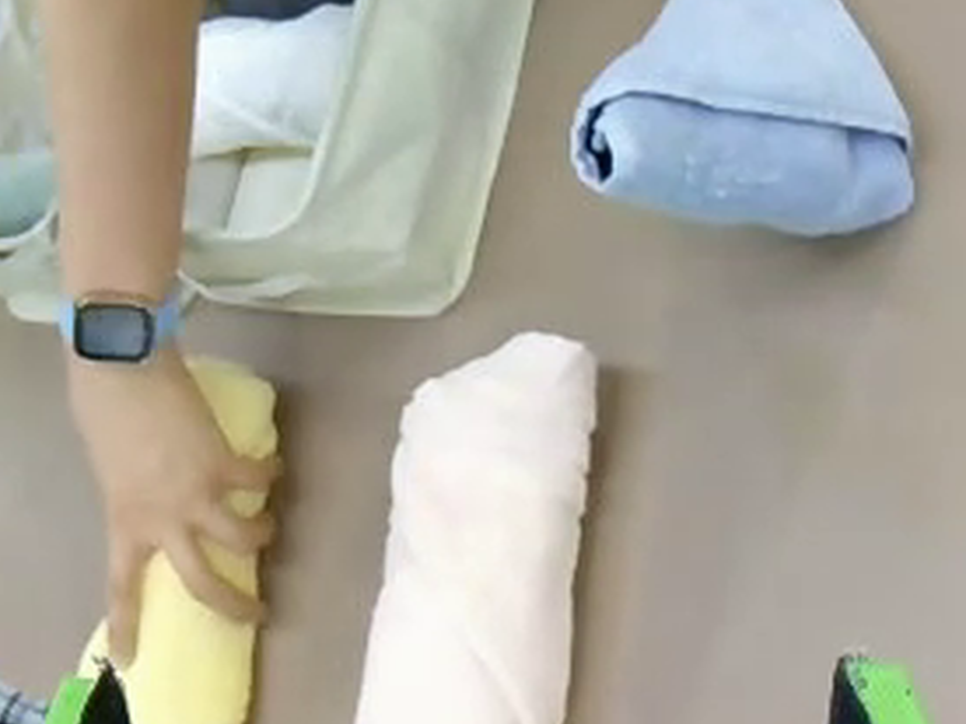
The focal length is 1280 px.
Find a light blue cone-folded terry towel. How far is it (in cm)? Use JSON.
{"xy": [754, 110], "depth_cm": 50.9}
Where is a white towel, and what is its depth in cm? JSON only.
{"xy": [467, 676], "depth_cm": 56.8}
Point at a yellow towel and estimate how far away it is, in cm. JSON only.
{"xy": [187, 680], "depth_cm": 67.8}
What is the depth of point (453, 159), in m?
0.695
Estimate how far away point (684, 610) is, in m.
0.593
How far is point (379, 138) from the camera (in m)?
0.641
